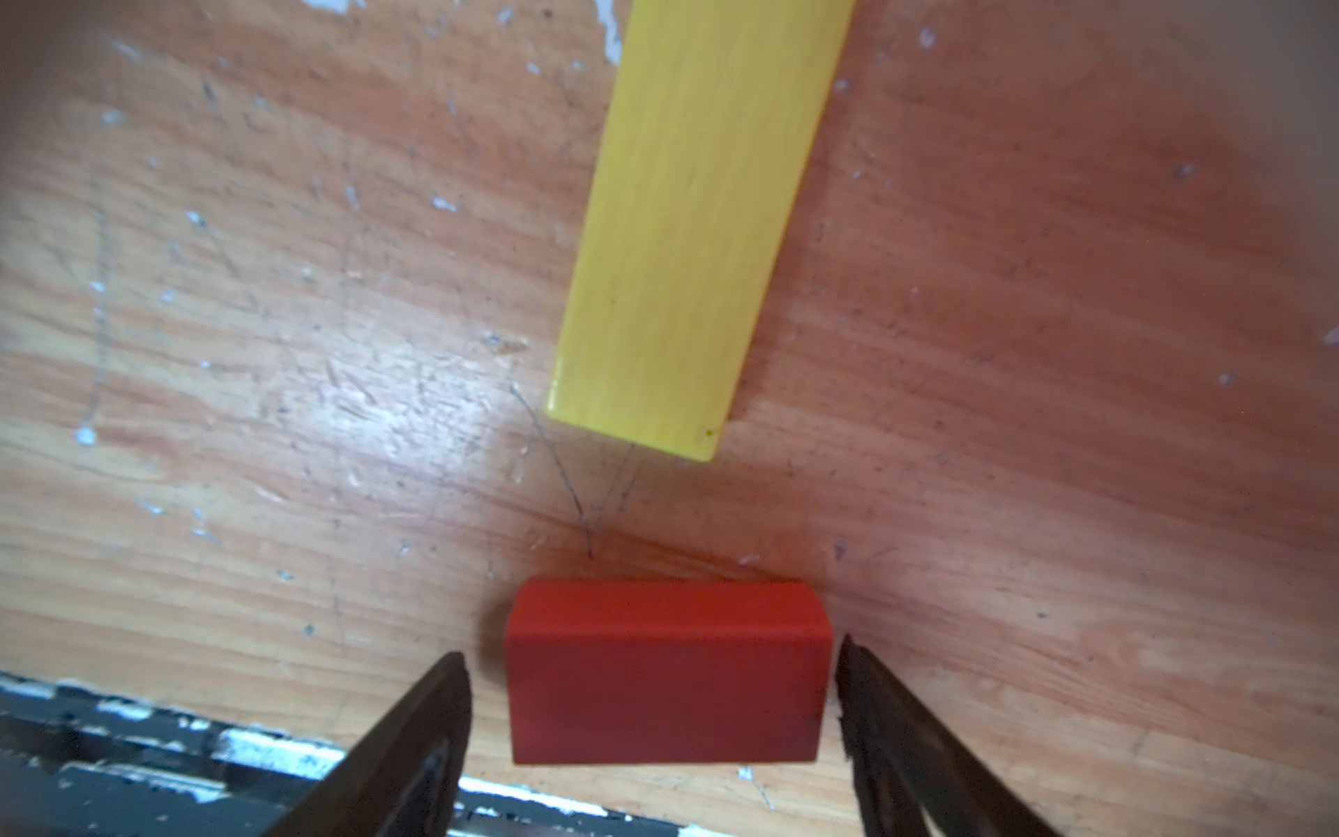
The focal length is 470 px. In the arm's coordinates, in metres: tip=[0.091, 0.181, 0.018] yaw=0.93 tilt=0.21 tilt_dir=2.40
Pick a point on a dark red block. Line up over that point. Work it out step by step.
Dark red block: pixel (666, 674)
Spot straight below the gripper: (659, 677)
Gap right in the image ≈ 0.001 m
Gap up in the image ≈ 0.007 m
Image right, in the arm's axes = (cos(yaw), sin(yaw)) = (cos(0.93), sin(0.93)) = (0.598, 0.802)
Image up, in the arm's axes = (-sin(yaw), cos(yaw)) = (-0.802, 0.598)
Move = gap right × image right + gap up × image up = 0.001 × (0.598, 0.802) + 0.007 × (-0.802, 0.598) = (-0.005, 0.005) m
Goal = tip + move = (0.091, 0.181) + (-0.005, 0.005) = (0.086, 0.186) m
Distance to move = √((-0.005)² + 0.005²) = 0.007 m
Lined up before the move (within 0.02 m)? 0.007 < 0.02, so yes
